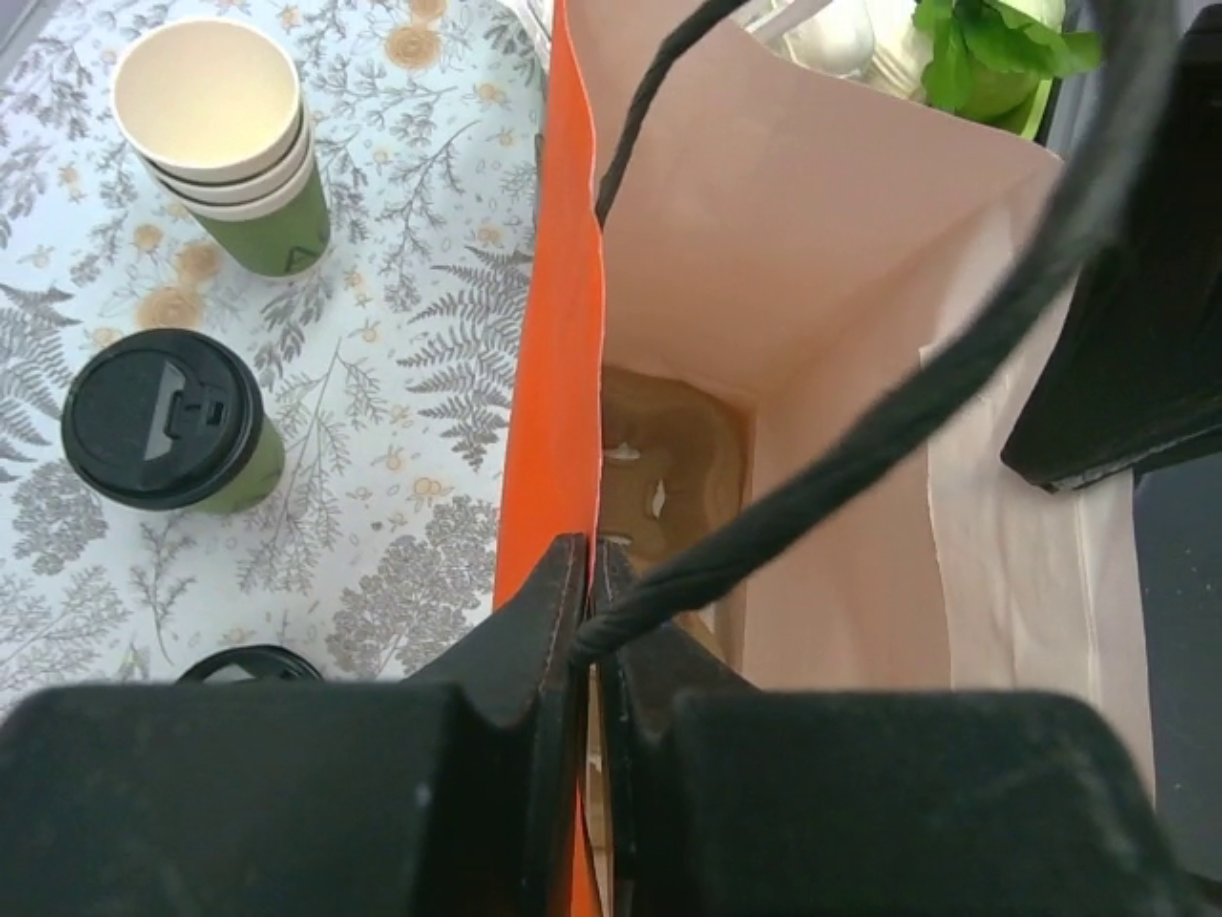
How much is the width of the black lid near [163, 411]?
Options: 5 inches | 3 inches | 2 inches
3 inches
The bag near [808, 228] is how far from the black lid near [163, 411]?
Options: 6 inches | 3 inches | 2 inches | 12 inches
12 inches
